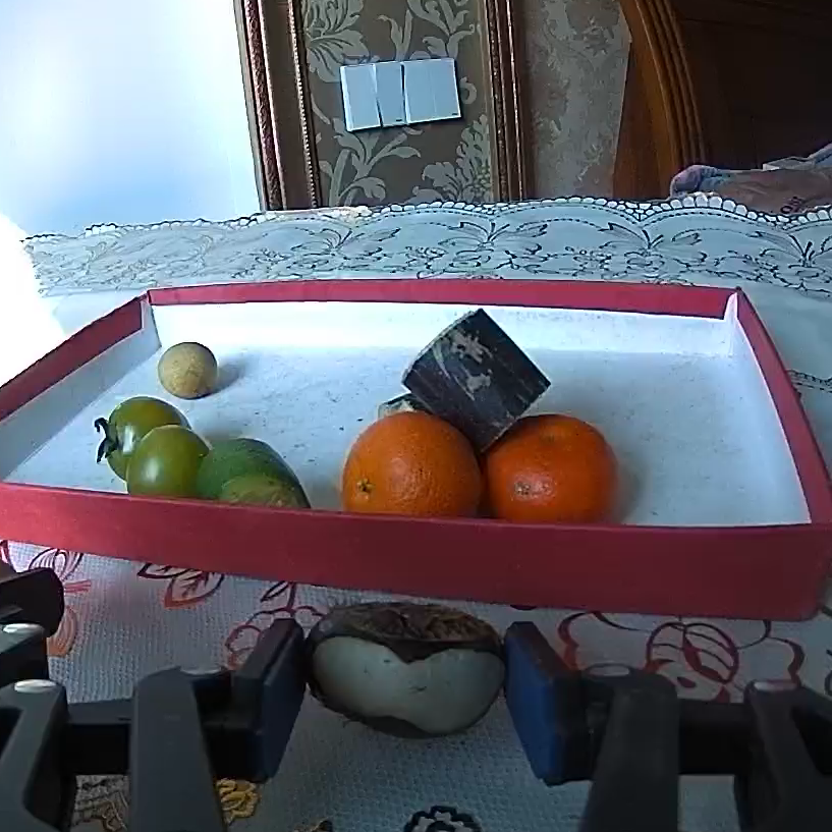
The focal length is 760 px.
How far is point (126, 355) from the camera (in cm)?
38.8
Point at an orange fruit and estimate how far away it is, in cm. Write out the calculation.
Location: (410, 461)
Opposite edges: (346, 461), (479, 466)
Span in the image = √((479 − 346)² + (466 − 461)²) = 133 px
True span ≈ 3.9 cm
Depth = focal length × true span / span in the image = 760 × 3.9 / 133 = 22.3 cm
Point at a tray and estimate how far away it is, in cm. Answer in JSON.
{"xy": [699, 429], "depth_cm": 28.5}
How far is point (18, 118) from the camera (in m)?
0.790
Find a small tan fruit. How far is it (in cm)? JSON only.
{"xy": [189, 369], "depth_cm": 34.1}
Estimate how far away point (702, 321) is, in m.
0.333
